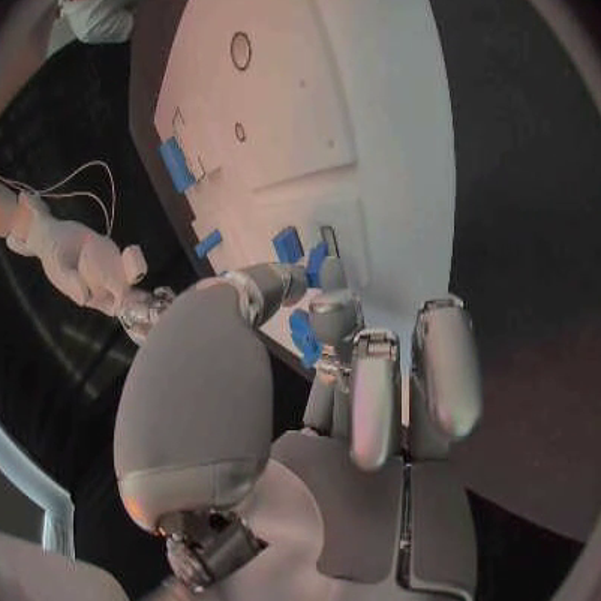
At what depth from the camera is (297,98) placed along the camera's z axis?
0.094 m

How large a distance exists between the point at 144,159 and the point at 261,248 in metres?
0.508

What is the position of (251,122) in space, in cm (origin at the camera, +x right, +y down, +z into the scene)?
(-3.5, -10.6, 12.5)

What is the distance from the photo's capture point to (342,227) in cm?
12.7

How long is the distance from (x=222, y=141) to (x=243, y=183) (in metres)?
0.039

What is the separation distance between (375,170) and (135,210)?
0.746 m

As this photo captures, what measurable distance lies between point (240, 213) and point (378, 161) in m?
0.162

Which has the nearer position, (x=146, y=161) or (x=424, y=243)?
(x=424, y=243)

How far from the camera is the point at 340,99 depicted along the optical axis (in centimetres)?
8.4

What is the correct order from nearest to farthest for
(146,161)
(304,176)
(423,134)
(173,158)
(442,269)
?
(423,134)
(442,269)
(304,176)
(173,158)
(146,161)

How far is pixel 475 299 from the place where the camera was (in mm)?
90

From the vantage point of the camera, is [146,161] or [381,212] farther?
[146,161]

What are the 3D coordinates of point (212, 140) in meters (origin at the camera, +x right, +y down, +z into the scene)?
(-0.088, -0.132, 0.170)

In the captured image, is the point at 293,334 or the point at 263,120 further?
the point at 293,334

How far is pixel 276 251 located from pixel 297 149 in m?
0.065

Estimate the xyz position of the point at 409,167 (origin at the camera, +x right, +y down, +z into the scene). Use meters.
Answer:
(0.054, -0.054, 0.085)

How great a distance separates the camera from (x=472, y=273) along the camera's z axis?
0.086 meters

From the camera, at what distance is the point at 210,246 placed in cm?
25.1

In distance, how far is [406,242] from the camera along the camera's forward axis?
4.21 inches

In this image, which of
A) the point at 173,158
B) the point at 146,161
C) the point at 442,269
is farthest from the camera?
the point at 146,161

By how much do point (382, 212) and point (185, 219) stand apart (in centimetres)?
44.8

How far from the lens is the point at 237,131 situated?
0.139 m

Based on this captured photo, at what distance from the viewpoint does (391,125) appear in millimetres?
80
